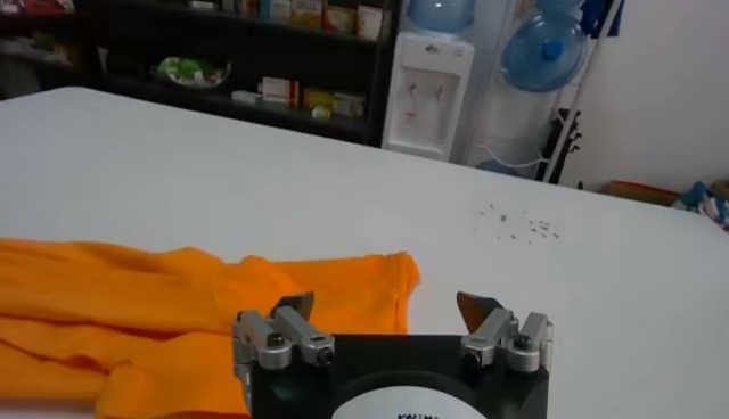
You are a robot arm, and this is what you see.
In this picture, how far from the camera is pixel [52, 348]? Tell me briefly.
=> Roughly 27.2 centimeters from the viewpoint.
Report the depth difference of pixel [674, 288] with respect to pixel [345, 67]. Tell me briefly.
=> About -137.2 centimeters.
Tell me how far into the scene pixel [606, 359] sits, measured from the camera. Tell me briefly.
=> Maybe 33.1 centimeters.
